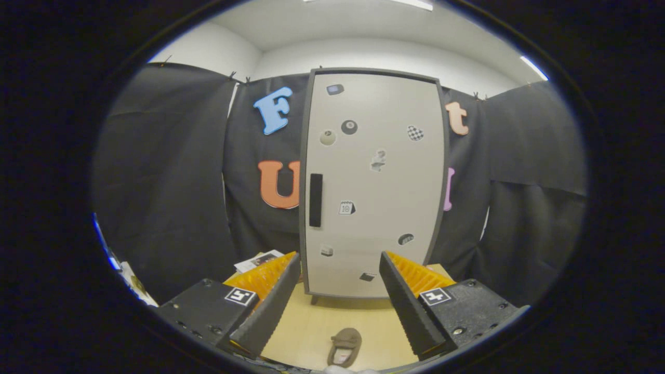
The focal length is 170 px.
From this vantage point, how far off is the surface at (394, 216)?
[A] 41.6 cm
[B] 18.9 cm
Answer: [A] 41.6 cm
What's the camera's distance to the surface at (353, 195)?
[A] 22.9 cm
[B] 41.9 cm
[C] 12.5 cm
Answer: [B] 41.9 cm
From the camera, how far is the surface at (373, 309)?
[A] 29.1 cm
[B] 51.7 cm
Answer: [B] 51.7 cm
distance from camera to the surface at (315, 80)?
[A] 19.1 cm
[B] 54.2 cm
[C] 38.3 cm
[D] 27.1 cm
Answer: [C] 38.3 cm
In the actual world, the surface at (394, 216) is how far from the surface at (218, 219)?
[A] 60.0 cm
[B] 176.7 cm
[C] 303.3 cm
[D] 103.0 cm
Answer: [D] 103.0 cm
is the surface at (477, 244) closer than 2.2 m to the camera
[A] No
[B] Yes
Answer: [B] Yes
